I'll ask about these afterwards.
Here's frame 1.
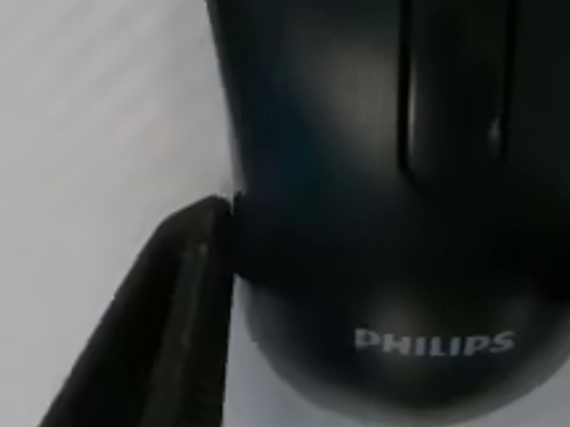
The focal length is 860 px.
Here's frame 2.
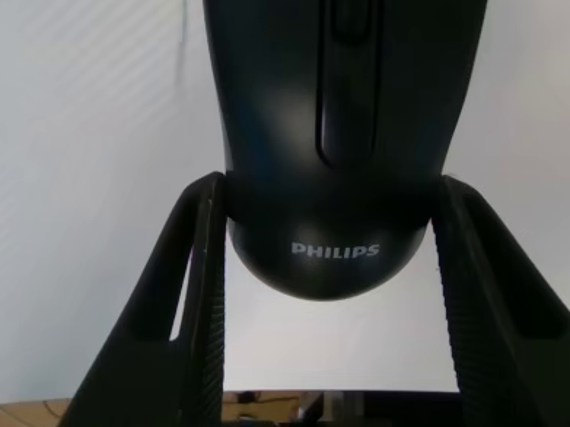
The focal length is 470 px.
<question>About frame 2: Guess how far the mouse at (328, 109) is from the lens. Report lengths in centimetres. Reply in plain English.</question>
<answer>Maybe 9.4 centimetres.</answer>
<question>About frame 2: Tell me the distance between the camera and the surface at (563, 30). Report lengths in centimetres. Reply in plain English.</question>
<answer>Maybe 17.4 centimetres.</answer>
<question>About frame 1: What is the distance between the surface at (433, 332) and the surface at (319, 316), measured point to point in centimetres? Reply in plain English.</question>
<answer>About 1.5 centimetres, straight-line.</answer>
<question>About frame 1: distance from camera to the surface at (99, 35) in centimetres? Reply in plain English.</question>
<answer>13.0 centimetres, roughly.</answer>
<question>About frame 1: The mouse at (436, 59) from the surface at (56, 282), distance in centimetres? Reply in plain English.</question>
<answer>The distance is about 8.2 centimetres.</answer>
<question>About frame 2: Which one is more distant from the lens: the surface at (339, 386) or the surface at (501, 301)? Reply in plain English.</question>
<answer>My answer is the surface at (339, 386).</answer>
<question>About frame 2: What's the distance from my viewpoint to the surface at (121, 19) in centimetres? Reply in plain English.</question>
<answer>Maybe 17.1 centimetres.</answer>
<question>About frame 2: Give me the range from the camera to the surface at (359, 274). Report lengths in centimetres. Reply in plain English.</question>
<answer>11.1 centimetres.</answer>
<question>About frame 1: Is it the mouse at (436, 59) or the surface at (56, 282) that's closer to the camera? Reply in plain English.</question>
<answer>Closer: the mouse at (436, 59)</answer>
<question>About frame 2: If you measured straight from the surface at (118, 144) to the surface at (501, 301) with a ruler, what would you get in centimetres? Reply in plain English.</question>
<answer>Straight line: 16.4 centimetres.</answer>
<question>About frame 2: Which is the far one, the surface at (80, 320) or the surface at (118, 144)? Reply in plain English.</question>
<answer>It's the surface at (80, 320).</answer>
